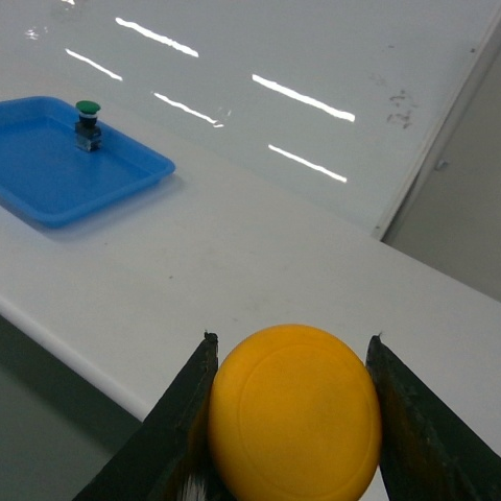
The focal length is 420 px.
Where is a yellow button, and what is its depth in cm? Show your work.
Location: (295, 416)
Edge pixels: (210, 412), (379, 412)
Size in pixels = 379 - 210 = 169 px
True size ≈ 3.5 cm
Depth = focal length · true size / size in pixels = 420 · 3.5 / 169 = 8.7 cm
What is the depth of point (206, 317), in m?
0.502
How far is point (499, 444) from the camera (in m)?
0.469
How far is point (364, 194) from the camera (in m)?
0.747
